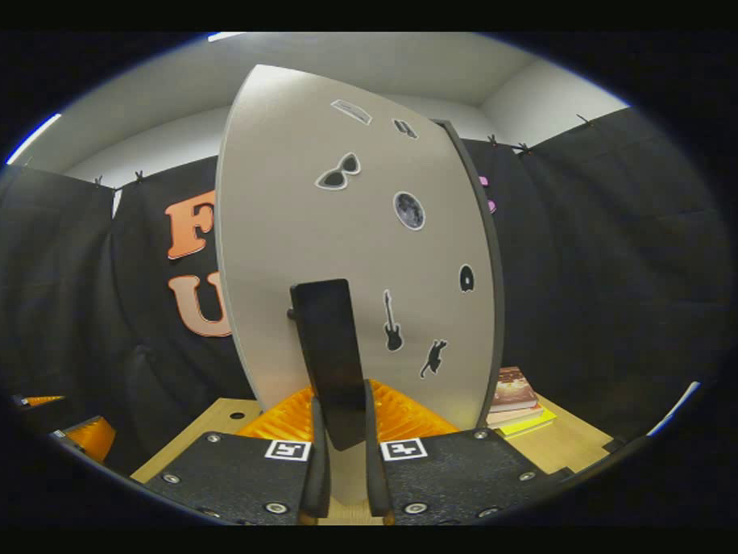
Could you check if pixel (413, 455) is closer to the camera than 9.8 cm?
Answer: yes
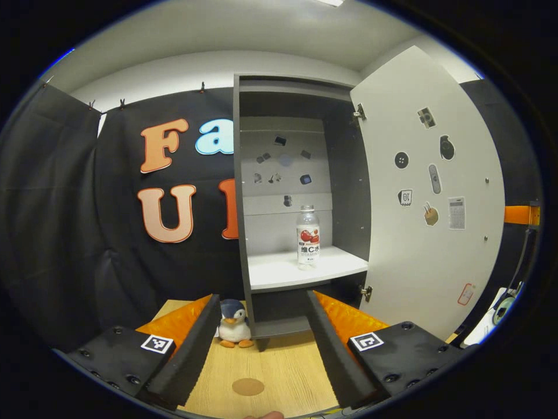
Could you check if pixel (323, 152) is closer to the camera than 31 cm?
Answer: no
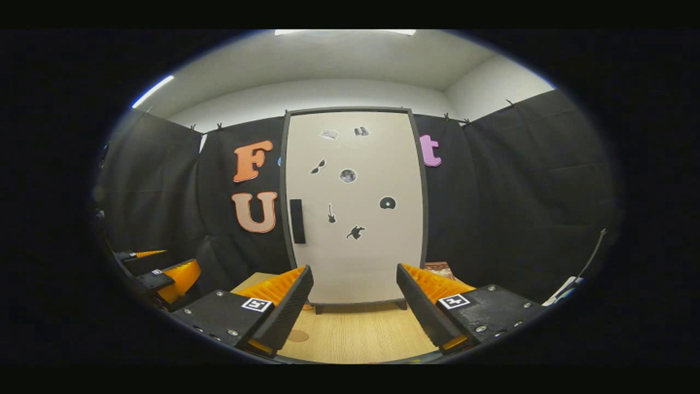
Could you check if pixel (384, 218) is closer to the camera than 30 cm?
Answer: no
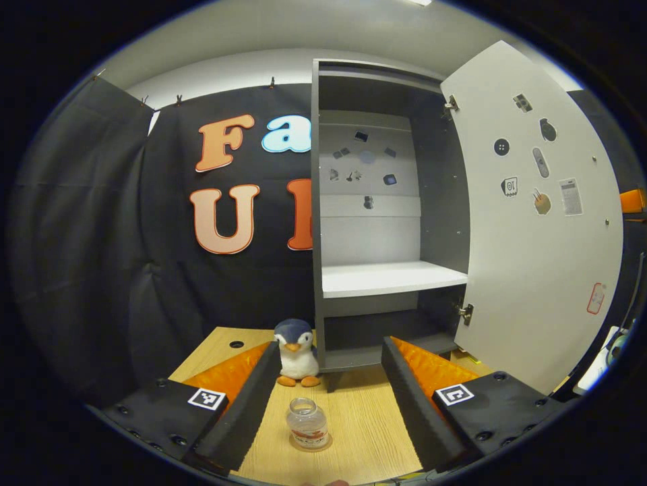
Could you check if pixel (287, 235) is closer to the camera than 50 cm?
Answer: no
